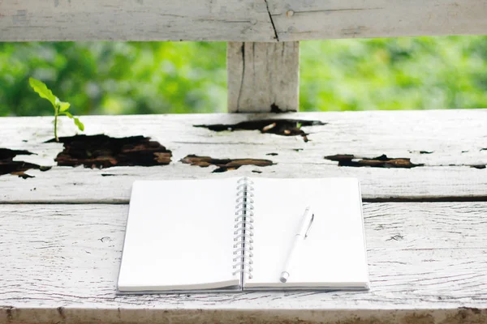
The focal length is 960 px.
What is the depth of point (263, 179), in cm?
134.8
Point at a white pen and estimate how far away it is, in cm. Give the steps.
Position in the image: (298, 241)
Opposite edges: (281, 281), (310, 209)
Size in the image = √((310 - 281)² + (281 - 209)²) = 78 px
Real size ≈ 10.1 cm
Distance = focal length · real size / size in the image = 960 · 10.1 / 78 = 124.3 cm
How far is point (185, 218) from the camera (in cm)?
128.8
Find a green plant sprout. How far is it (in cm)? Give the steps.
Position in the image: (55, 104)
Opposite edges: (32, 78), (81, 130)
Size in the image = √((81 - 32)² + (130 - 78)²) = 71 px
Real size ≈ 10.7 cm
Distance = focal length · real size / size in the image = 960 · 10.7 / 71 = 144.7 cm
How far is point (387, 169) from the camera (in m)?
1.379
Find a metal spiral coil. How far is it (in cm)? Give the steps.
Position in the image: (243, 228)
Opposite edges: (243, 273), (245, 177)
Size in the image = √((245 - 243)² + (273 - 177)²) = 96 px
Real size ≈ 12.6 cm
Distance = focal length · real size / size in the image = 960 · 12.6 / 96 = 126.0 cm
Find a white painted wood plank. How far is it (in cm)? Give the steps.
Position in the image: (263, 77)
Opposite edges: (228, 81), (299, 72)
Size in the image = √((299 - 228)² + (81 - 72)²) = 72 px
Real size ≈ 11.0 cm
Distance = focal length · real size / size in the image = 960 · 11.0 / 72 = 146.7 cm
